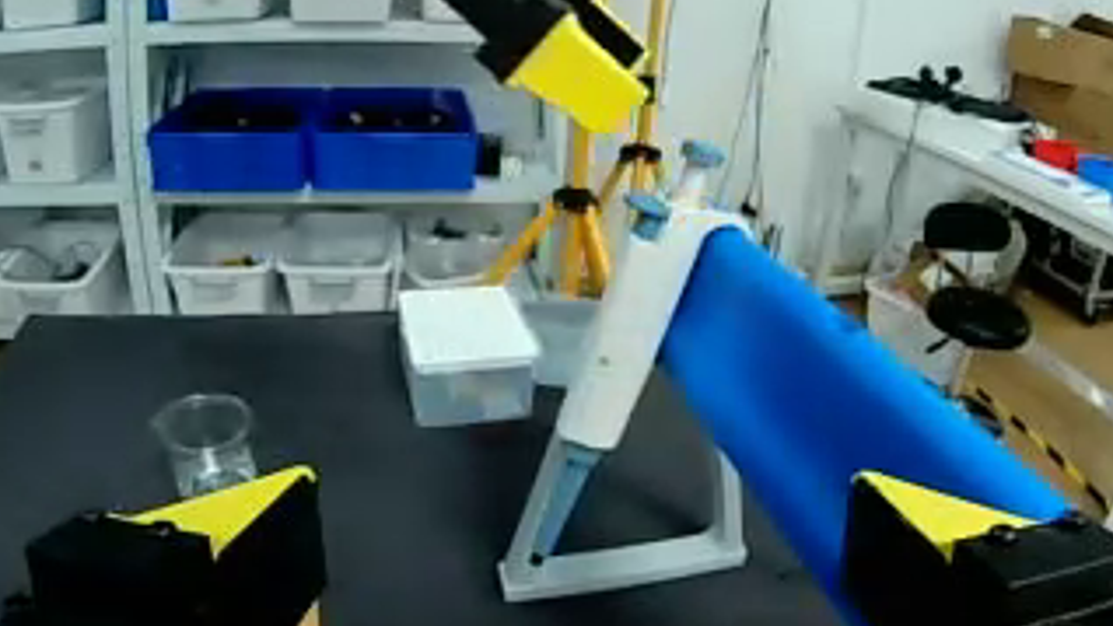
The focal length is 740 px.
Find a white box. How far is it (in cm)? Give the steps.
Position in the image: (470, 347)
Endpoints: (405, 361), (538, 349)
Apparent size = sqrt((538 - 405)^2 + (361 - 349)^2) = 134 px
True size ≈ 10.8 cm
Depth = focal length * true size / apparent size = 740 * 10.8 / 134 = 59.6 cm
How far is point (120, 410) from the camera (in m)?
0.537
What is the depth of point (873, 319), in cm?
229.6
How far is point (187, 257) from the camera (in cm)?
186.5
